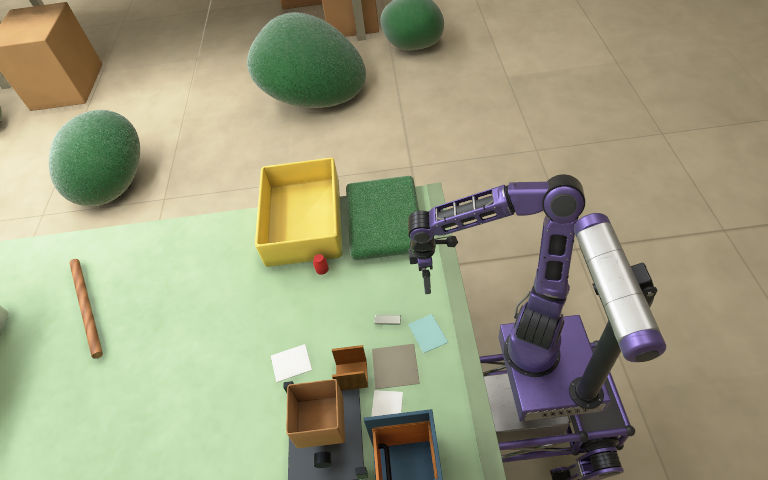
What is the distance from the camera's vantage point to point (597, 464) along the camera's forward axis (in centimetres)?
169.8

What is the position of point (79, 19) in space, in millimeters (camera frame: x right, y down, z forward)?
(-2892, -2094, 5059)

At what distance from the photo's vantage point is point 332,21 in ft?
14.13

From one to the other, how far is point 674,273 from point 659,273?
0.240ft

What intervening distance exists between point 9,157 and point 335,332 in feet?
11.10

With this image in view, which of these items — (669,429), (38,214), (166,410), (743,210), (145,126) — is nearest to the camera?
(166,410)

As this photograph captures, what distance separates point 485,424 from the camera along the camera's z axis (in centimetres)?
156.2

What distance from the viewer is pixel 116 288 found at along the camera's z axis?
2010mm

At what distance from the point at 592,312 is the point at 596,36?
97.84 inches

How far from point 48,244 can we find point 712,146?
3.60 m

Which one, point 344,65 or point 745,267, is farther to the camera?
point 344,65

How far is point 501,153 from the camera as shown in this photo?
3395 mm

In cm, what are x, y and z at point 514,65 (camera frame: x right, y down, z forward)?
(97.1, -129.8, 396.2)

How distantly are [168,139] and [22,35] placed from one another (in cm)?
129.2

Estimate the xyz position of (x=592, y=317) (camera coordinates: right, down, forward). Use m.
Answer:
(1.026, 0.381, 2.621)

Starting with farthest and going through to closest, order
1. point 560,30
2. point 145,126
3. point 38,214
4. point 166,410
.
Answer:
point 560,30 → point 145,126 → point 38,214 → point 166,410

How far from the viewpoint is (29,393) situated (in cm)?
177.0

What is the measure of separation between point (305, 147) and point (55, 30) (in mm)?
2093

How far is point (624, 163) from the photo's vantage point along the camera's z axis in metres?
3.24

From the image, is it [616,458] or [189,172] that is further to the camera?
[189,172]

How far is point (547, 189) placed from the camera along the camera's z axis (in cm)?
121.8

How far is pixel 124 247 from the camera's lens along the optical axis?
2.13 m

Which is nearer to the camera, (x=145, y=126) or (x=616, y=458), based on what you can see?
(x=616, y=458)
